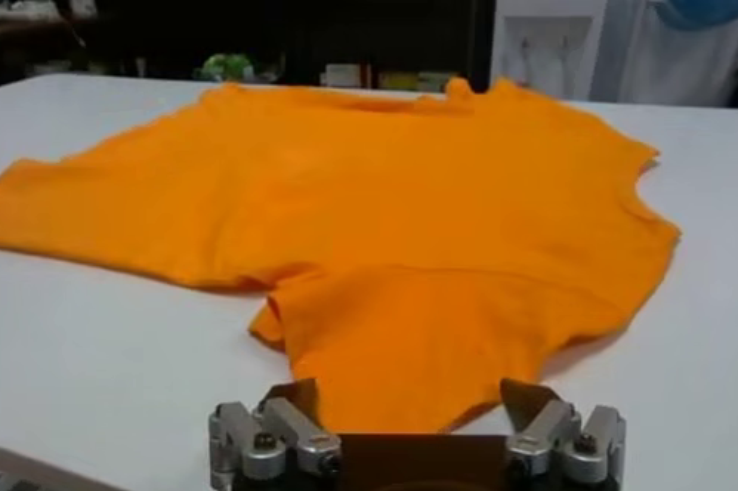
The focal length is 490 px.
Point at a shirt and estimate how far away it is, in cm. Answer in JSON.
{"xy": [352, 207], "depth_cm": 37.8}
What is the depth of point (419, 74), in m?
1.832
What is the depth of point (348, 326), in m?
0.257
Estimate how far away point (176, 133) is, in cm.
53.3
